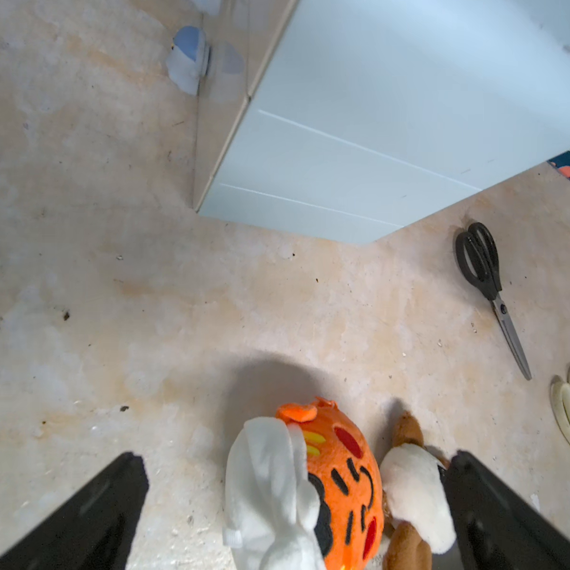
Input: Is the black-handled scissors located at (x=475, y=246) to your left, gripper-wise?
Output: no
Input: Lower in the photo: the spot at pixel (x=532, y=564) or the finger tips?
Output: the spot at pixel (x=532, y=564)
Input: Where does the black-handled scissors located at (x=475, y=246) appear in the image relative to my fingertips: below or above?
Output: above
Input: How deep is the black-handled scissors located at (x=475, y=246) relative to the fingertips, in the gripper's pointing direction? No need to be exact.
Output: ~25 centimetres
